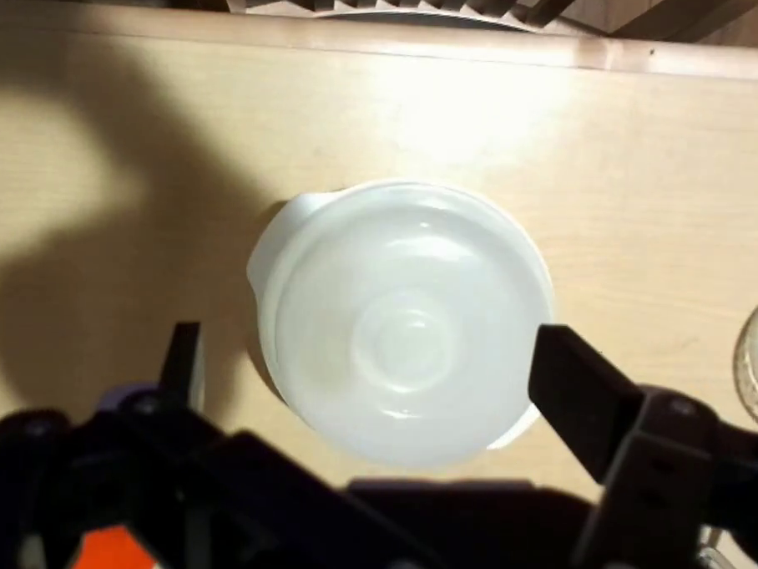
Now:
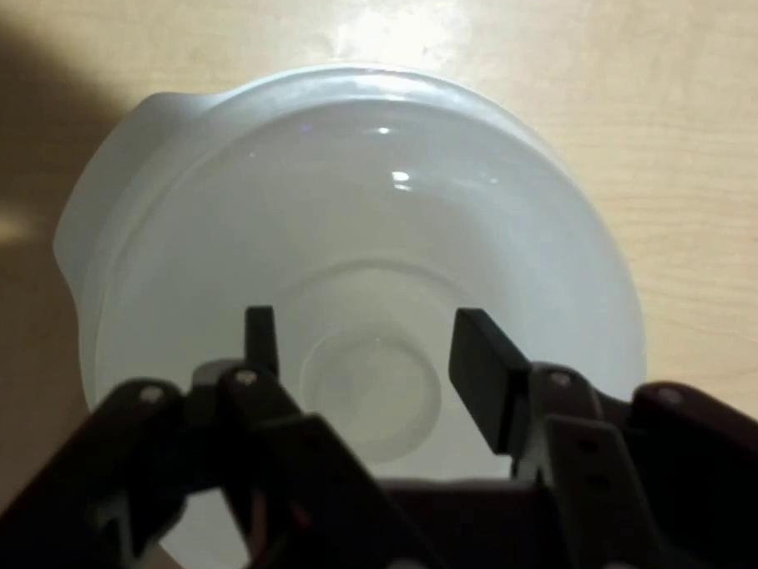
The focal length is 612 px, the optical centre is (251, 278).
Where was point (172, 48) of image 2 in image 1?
[302, 148]
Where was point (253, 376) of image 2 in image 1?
on the gripper
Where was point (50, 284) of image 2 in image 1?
[224, 284]
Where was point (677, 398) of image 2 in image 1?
on the gripper
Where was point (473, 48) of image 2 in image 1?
[486, 147]
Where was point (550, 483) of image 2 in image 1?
on the gripper
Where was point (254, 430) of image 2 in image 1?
on the gripper
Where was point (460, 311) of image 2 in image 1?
moved
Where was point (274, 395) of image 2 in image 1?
on the gripper
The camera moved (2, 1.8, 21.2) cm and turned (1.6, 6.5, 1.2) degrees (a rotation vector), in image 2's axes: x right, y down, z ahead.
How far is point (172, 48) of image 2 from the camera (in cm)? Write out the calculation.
Same point in image 1: (302, 148)
Lens distortion: small
Corrected for the turn = (302, 148) rotated by (-1.6, -6.5, -1.2) degrees = (230, 166)
Disparity in y = 166 − 48 = 118 px
Pixels from centre = 166 − 278 = -112 px
Depth = (focal length × move down − pixels from centre × move ahead) / disparity = (612 × 1.8 − (-112) × 21.2) / 118 = (1101.6 − (-2374.4)) / 118 = 3476 / 118 = 29.5 cm
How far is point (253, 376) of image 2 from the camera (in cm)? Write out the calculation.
Same point in image 1: it moves with the camera, so can't triangulate
Estimated depth ≈ 12.4 cm
